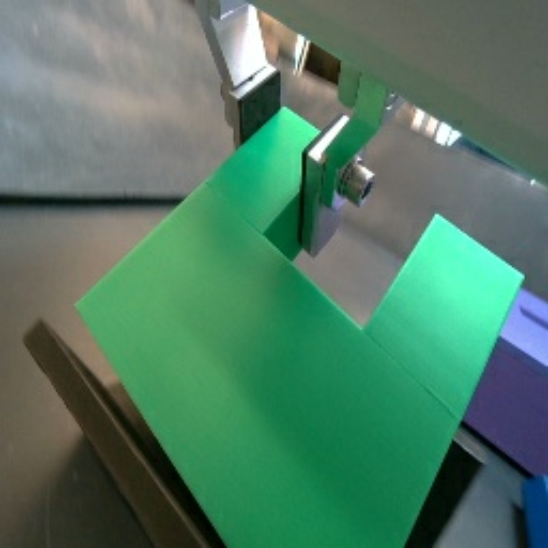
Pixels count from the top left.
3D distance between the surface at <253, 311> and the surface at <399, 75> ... 59 millimeters
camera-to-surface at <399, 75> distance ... 67 millimeters
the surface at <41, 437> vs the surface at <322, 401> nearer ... the surface at <322, 401>
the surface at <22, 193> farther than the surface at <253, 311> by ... 117 millimeters
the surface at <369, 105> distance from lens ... 104 millimeters
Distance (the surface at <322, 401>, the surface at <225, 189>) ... 66 millimeters
